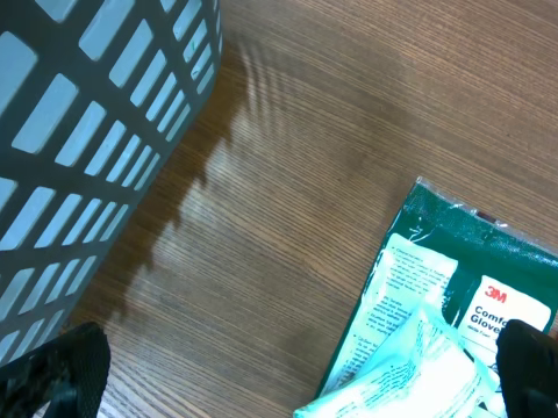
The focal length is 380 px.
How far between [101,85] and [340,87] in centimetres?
19.5

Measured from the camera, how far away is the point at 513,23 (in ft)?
0.966

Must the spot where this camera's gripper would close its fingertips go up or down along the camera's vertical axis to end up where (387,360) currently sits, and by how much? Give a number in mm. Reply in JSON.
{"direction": "down", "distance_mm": 64}

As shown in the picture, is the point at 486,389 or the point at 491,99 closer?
the point at 486,389

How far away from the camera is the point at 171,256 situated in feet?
0.924

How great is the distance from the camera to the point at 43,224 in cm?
15.6

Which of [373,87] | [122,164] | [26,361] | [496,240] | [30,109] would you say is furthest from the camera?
[373,87]

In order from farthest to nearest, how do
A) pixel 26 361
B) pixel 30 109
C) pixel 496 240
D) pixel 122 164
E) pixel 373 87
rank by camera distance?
pixel 373 87
pixel 496 240
pixel 122 164
pixel 30 109
pixel 26 361

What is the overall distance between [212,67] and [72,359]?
205 mm

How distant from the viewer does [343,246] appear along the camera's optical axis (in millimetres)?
278

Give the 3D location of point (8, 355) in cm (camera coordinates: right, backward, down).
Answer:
(-13.3, -19.4, 7.3)

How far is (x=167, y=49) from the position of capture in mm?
172

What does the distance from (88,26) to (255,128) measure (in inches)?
6.97

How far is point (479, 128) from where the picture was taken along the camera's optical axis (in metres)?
0.285

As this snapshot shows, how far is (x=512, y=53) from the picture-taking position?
0.957 feet

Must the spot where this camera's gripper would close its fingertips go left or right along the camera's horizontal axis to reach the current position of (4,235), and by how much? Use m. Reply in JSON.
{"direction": "left", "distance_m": 0.100}

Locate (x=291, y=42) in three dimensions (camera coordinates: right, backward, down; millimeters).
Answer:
(10, -298, -132)

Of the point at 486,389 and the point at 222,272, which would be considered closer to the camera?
the point at 486,389

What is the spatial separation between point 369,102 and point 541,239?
0.170m

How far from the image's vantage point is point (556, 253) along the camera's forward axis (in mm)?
272

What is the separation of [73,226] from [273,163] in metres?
0.146

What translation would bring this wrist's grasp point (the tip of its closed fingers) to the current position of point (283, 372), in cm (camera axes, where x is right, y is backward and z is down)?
(-0.3, -17.5, 8.3)

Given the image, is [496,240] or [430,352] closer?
[430,352]

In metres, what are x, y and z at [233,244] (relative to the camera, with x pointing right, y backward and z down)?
(-0.033, -0.281, 0.026)

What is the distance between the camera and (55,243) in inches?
6.82

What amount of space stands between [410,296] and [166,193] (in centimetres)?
19.2

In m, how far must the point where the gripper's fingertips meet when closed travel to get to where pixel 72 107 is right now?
0.109
